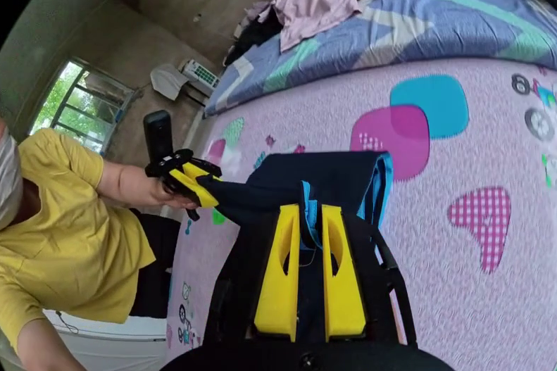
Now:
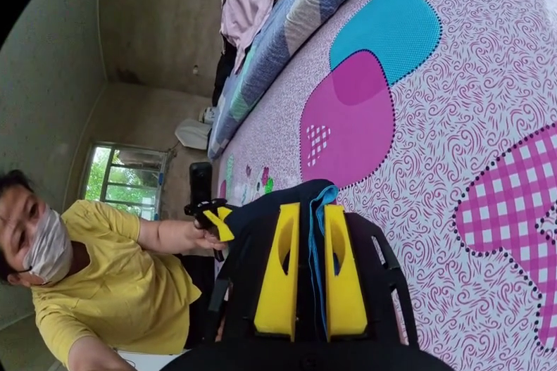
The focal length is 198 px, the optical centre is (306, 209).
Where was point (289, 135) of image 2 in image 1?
[337, 131]
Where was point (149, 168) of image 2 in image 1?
[110, 101]
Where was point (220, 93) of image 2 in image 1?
[238, 55]
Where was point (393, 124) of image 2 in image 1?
[426, 160]
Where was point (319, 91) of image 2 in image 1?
[376, 114]
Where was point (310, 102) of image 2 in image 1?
[366, 117]
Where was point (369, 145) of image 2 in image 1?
[410, 164]
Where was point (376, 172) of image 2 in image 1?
[411, 180]
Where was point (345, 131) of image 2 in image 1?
[394, 150]
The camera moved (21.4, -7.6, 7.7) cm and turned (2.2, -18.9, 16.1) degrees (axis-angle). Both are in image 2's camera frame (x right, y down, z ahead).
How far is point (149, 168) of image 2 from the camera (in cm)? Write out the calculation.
Match in image 1: (110, 101)
Lens distortion: too large to triangulate
Depth ≈ 352.6 cm
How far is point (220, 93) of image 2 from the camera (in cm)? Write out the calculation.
Match in image 1: (238, 55)
Lens distortion: too large to triangulate
Depth ≈ 100.0 cm
